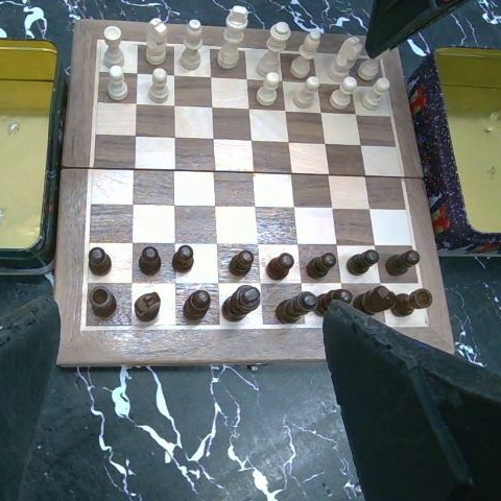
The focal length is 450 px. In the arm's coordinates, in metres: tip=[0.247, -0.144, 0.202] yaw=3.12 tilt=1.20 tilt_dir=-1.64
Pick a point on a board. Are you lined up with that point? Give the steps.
Board: at (222, 174)
Spot straight below the gripper: (164, 358)
Gap right in the image ≈ 0.041 m
Gap up in the image ≈ 0.139 m
Image right, in the arm's axes = (cos(yaw), sin(yaw)) = (cos(3.12), sin(3.12)) = (-1.000, 0.022)
Image up, in the arm's axes = (-sin(yaw), cos(yaw)) = (-0.022, -1.000)
Move = gap right · image right + gap up · image up = 0.041 · (-1.000, 0.022) + 0.139 · (-0.022, -1.000) = (-0.044, -0.138) m
New position = tip + move = (0.247, -0.144) + (-0.044, -0.138) = (0.203, -0.282) m
Distance to move = √((-0.044)² + (-0.138)²) = 0.145 m
Lined up (within 0.02 m)? 0.145 ≥ 0.02, so no
